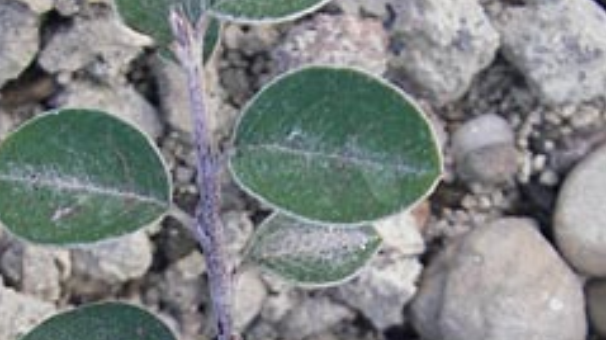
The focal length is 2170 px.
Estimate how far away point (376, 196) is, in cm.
21.0
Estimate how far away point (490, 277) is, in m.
0.299
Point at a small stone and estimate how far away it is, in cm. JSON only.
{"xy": [500, 300], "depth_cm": 29.8}
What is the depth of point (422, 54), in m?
0.299
